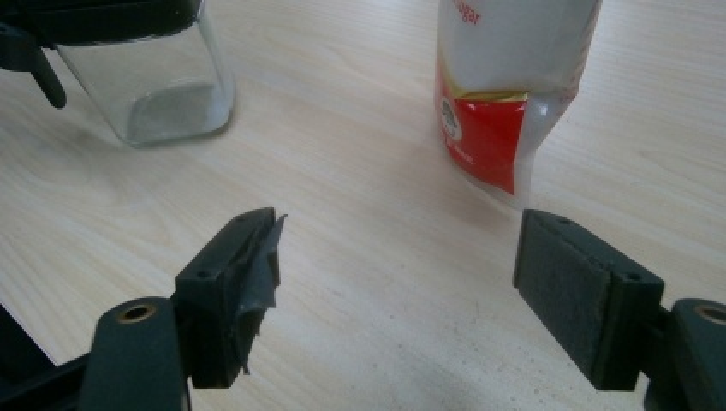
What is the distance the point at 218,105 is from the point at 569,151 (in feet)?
0.72

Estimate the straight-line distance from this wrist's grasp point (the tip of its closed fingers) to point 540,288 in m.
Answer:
0.04

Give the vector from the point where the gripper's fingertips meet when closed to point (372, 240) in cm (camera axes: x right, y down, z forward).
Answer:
(-0.4, 1.1, 7.2)

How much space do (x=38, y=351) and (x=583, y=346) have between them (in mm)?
203

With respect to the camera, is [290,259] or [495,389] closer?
[495,389]

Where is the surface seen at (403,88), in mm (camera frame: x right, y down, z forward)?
(29, -83, 265)

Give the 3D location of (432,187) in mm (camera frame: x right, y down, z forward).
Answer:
(38, -10, 205)

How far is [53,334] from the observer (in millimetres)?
162

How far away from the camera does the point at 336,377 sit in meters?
0.14

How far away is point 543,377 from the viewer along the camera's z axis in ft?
0.46

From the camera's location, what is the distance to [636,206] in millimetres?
190

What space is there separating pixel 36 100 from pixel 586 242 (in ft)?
1.22

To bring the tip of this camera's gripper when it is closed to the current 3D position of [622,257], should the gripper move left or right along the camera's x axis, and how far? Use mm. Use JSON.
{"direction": "right", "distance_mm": 43}

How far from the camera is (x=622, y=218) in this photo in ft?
0.61

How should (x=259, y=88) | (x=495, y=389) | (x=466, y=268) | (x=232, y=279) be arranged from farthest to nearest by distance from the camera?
(x=259, y=88), (x=466, y=268), (x=495, y=389), (x=232, y=279)

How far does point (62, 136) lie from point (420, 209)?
0.815 feet

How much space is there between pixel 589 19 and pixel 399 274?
12.1 centimetres

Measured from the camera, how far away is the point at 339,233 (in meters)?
0.19

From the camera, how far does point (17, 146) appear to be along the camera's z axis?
24.9 centimetres

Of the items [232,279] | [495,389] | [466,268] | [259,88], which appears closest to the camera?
[232,279]

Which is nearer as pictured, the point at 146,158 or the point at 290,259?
the point at 290,259

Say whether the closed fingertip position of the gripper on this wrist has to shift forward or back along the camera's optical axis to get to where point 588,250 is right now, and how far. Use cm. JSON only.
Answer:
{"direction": "back", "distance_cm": 3.7}

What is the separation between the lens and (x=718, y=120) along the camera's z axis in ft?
0.75

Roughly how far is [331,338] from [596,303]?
108 millimetres

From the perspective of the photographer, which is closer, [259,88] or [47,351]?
[47,351]

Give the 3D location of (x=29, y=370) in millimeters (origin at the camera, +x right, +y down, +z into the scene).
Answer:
(-138, 69, 153)

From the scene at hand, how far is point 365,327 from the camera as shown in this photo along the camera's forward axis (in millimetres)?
157
